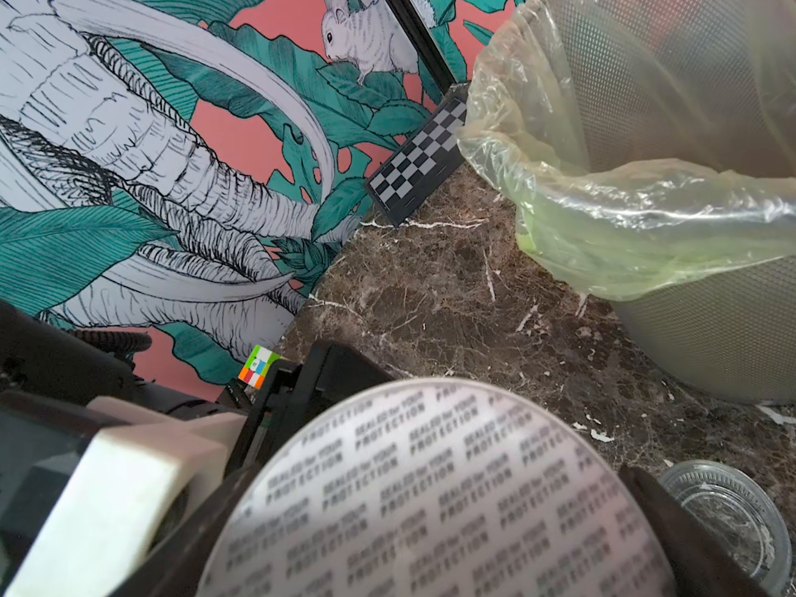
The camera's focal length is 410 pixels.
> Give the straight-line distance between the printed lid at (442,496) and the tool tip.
2.7 cm
